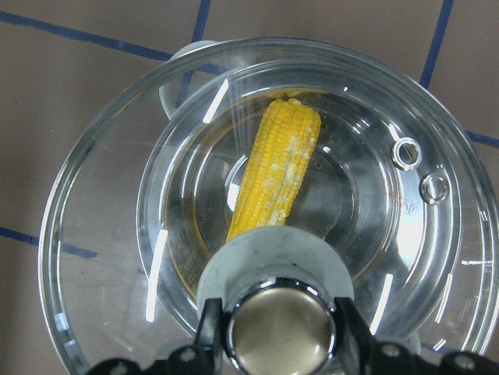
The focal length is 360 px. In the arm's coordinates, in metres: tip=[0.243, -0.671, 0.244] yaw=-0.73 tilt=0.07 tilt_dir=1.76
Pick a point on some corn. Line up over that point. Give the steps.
Corn: pixel (276, 171)
Where the gripper would land: (277, 318)
Gap right in the picture ≈ 0.003 m
Gap up in the picture ≈ 0.061 m
Picture right, in the arm's axes = (cos(yaw), sin(yaw)) = (cos(-0.73), sin(-0.73)) = (0.745, -0.667)
Picture up, in the arm's axes = (-sin(yaw), cos(yaw)) = (0.667, 0.745)
Move = gap right · picture right + gap up · picture up = 0.003 · (0.745, -0.667) + 0.061 · (0.667, 0.745) = (0.043, 0.043) m
Goal = tip + move = (0.243, -0.671) + (0.043, 0.043) = (0.286, -0.628) m
Distance to move = √(0.043² + 0.043²) = 0.061 m
Already lined up (within 0.02 m)? 0.061 ≥ 0.02, so no
